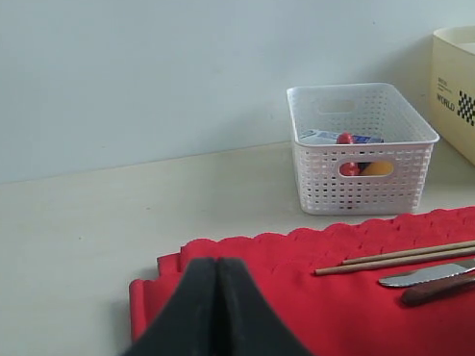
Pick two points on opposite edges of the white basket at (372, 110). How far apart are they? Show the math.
Actual size ~ 14.5 cm
Edge pixels: (293, 153), (433, 146)
Apparent size = sqrt((433 - 293)**2 + (153 - 146)**2) = 140 px
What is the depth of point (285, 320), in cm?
39.1
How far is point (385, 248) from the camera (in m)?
0.470
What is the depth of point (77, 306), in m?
0.441
